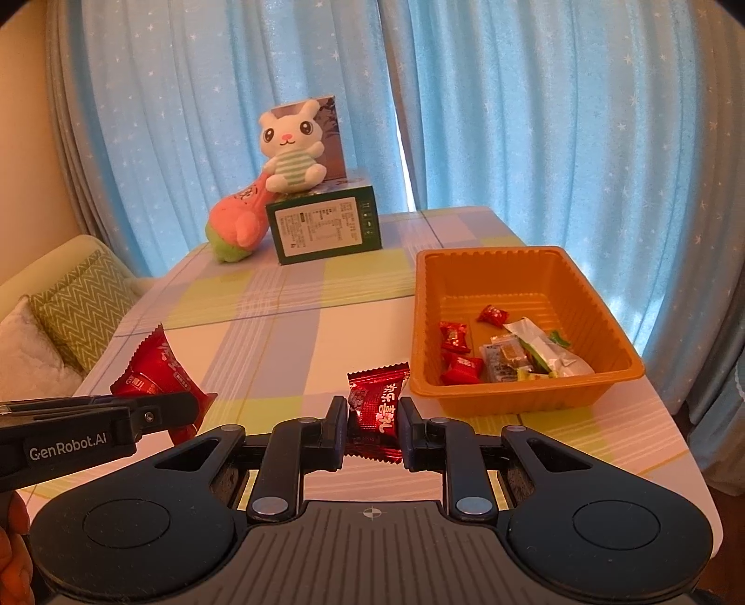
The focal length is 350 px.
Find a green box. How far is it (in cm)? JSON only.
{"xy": [332, 219], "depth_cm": 62.9}
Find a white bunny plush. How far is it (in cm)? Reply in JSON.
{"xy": [291, 139], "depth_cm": 57.7}
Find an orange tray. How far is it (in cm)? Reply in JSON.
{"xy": [534, 282], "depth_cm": 46.6}
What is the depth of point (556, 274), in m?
0.436
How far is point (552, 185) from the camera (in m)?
0.768
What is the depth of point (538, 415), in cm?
30.3
